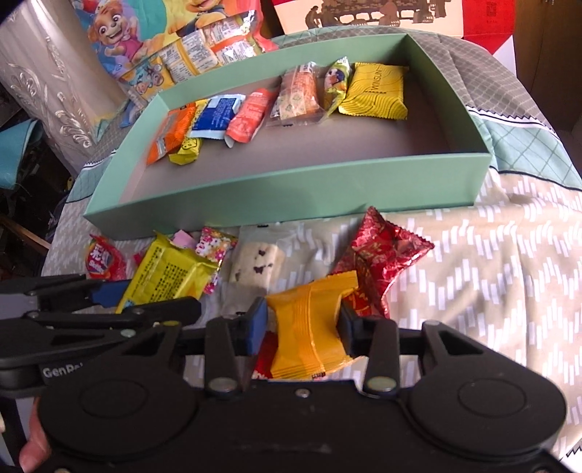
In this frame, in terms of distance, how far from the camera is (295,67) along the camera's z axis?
0.293 meters

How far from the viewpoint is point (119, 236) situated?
265mm

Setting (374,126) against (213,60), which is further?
(213,60)

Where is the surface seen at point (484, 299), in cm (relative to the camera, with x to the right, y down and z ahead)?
(12.9, 4.2, 15.6)

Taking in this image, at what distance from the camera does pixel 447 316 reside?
0.161m

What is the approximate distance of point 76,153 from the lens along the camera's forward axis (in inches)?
20.33

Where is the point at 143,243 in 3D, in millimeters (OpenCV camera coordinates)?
(-177, 4, 268)

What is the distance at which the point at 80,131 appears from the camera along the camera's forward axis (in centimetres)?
47.9

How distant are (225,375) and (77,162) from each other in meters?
0.813

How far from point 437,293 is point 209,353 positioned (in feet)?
0.519

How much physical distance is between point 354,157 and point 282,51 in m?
0.197

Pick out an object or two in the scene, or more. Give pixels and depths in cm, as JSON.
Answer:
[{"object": "orange pack", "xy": [309, 327], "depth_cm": 11.8}, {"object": "red foil pack", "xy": [386, 250], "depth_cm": 16.8}, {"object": "gold square pack", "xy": [376, 91], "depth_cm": 24.6}, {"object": "white nougat bar", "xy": [255, 269], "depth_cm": 19.8}]

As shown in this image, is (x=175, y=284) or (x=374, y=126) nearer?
(x=175, y=284)

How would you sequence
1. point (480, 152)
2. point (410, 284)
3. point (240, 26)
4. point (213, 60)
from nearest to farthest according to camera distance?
point (480, 152) → point (410, 284) → point (240, 26) → point (213, 60)

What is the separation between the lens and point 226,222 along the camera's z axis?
0.231 meters

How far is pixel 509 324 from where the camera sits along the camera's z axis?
141 millimetres

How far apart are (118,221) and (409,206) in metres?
0.275

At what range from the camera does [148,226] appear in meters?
0.242
